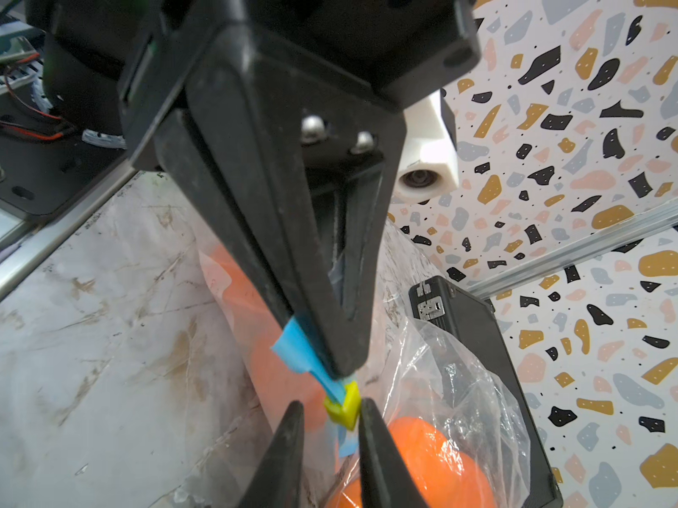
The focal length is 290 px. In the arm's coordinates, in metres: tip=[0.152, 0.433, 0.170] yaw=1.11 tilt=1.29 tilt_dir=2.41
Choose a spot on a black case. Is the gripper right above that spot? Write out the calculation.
Black case: at (444, 305)
Where the gripper would land: (170, 462)
Offset right in the image ≈ 0.304 m
Offset up in the image ≈ 0.204 m
Image right, in the arm's axes = (cos(yaw), sin(yaw)) = (cos(1.11), sin(1.11)) = (0.445, 0.896)
Image up, in the arm's axes = (-sin(yaw), cos(yaw)) = (-0.896, 0.445)
Move = offset right × image right + offset up × image up = 0.304 × (0.445, 0.896) + 0.204 × (-0.896, 0.445) = (-0.048, 0.363) m
Goal = tip + move = (0.152, 0.433) + (-0.048, 0.363) = (0.104, 0.796) m
Distance to move = √((-0.048)² + 0.363²) = 0.366 m
Lined up (within 0.02 m)? 0.366 ≥ 0.02, so no
